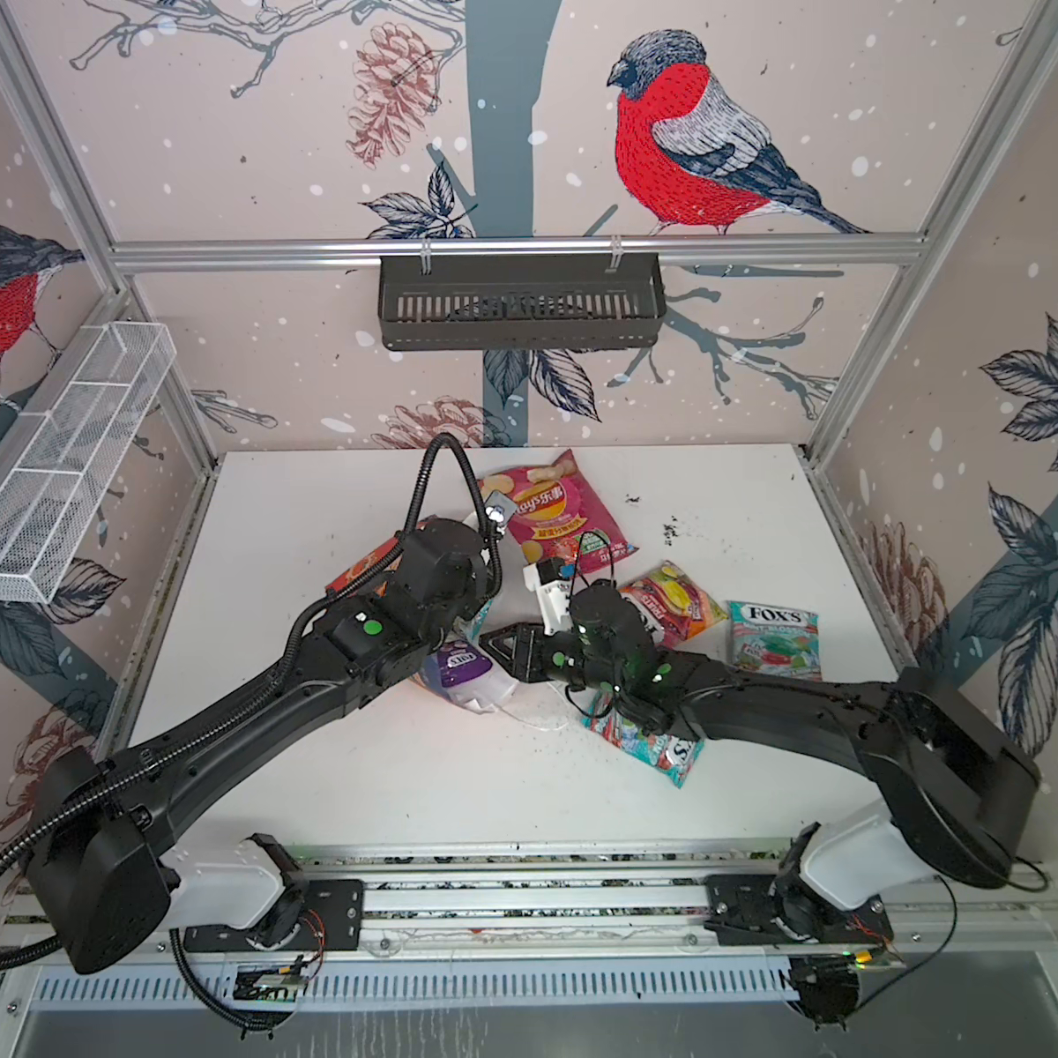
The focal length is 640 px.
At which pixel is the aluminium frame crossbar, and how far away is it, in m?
(122, 257), 0.942 m
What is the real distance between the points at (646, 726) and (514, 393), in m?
0.696
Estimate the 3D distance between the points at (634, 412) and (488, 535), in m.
0.675
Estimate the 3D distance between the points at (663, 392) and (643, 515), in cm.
23.5
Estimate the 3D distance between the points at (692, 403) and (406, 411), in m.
0.536
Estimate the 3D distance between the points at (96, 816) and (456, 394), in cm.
87.1
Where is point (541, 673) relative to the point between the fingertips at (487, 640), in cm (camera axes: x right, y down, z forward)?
6.3, 2.2, -7.9
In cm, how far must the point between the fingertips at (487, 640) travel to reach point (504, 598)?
11.2
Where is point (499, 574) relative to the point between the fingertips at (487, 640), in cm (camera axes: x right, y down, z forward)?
1.2, -9.9, -13.5
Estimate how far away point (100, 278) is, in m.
0.950
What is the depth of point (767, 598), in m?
1.031
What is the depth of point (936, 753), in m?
0.497
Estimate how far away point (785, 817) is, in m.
0.820
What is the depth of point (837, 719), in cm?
49.4
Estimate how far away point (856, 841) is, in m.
0.561
